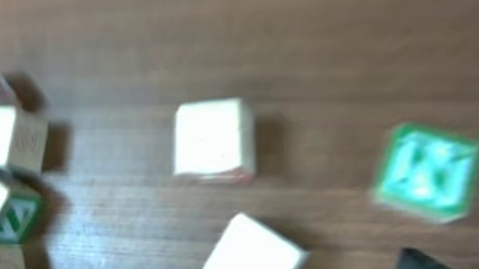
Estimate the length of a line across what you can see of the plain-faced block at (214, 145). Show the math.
Physical size ≈ 3.5 cm
Edges: (214, 101), (214, 179)
Apparent size = 179 - 101 = 78 px
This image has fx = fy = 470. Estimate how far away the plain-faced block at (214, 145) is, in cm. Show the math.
Depth = focal length × physical size / apparent size = 470 × 3.5 / 78 = 21.1 cm
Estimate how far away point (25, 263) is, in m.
0.253
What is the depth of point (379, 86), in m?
0.224
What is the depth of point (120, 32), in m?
0.282
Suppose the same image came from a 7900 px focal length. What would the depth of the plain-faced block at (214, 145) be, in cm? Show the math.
Depth = focal length × physical size / apparent size = 7900 × 3.5 / 78 = 354.5 cm
